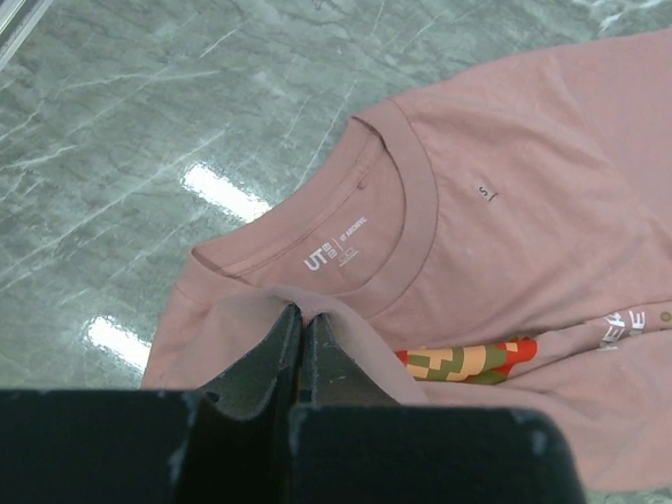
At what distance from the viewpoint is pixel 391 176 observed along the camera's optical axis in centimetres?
30.6

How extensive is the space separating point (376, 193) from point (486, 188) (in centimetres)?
8.0

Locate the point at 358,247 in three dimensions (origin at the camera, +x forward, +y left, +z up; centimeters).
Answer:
(29.8, -1.5, 0.3)

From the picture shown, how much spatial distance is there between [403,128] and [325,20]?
9.2 centimetres

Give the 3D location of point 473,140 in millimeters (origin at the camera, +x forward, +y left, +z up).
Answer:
(317, -96, 78)

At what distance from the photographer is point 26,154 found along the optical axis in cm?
27.1

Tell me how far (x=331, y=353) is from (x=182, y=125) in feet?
0.77

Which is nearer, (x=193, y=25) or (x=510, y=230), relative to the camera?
(x=193, y=25)

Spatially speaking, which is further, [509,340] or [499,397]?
[509,340]

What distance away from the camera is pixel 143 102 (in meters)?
0.28

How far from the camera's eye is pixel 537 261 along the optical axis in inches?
12.69

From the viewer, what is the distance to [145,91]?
286 mm

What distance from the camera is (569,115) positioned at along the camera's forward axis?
0.34 meters

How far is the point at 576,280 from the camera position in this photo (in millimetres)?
328

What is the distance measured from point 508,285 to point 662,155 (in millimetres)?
167

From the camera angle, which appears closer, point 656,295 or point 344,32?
point 344,32

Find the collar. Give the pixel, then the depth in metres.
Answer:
[414, 204], 0.306 metres

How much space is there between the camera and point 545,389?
0.32 m
